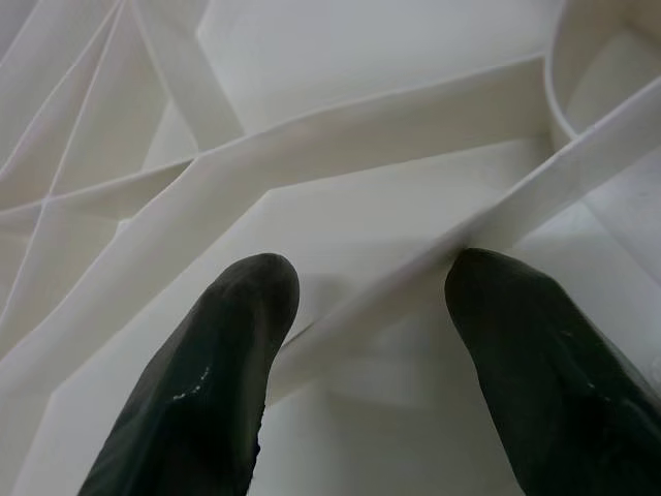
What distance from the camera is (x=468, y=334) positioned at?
8.7cm

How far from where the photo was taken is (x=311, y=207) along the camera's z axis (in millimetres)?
136

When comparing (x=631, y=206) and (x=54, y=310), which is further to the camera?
(x=54, y=310)

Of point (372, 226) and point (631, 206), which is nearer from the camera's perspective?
point (631, 206)

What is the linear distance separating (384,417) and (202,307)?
0.054 m

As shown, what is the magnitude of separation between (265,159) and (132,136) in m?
0.073

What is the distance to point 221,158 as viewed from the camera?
0.432 ft

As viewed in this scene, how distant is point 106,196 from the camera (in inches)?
5.99

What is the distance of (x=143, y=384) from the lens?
6.3 centimetres

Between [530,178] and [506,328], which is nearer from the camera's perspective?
[506,328]

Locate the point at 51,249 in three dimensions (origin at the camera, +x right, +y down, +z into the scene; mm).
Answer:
(-106, 1, 153)

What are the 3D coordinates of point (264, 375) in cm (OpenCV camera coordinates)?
(-1.4, 2.4, 7.8)

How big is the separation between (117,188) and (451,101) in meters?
0.117

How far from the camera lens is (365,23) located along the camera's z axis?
138 mm

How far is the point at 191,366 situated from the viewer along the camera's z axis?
6.1cm

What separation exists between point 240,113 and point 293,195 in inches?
1.74

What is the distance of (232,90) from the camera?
0.539 ft

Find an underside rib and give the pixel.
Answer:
(413, 285)
